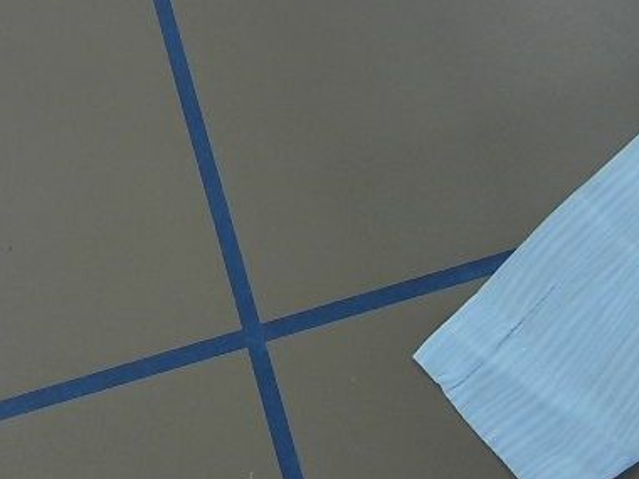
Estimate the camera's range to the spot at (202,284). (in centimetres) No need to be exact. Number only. 42
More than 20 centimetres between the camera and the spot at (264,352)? Yes.
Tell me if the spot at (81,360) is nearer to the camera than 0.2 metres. No.
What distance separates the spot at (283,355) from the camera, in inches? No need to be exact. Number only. 16
